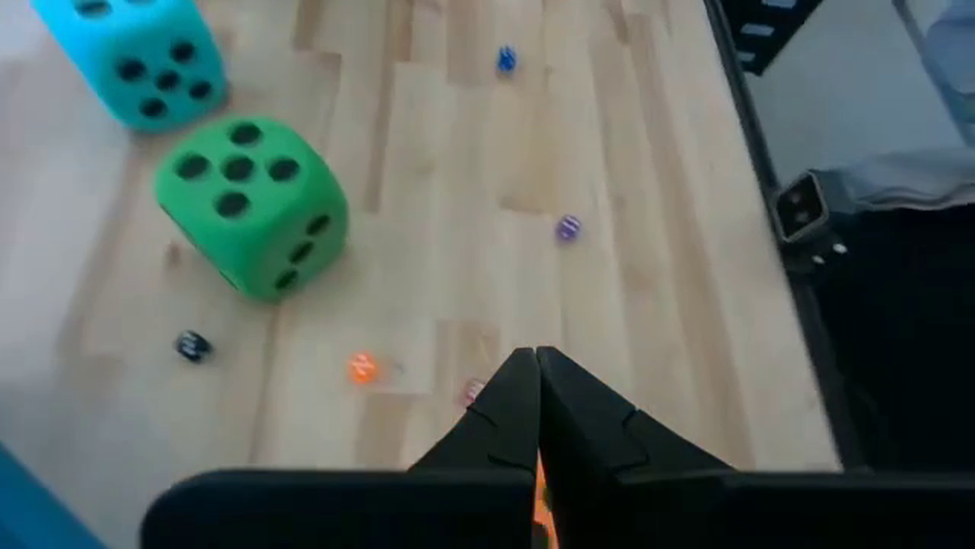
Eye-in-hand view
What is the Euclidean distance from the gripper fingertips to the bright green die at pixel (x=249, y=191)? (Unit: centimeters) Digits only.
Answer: 21.2
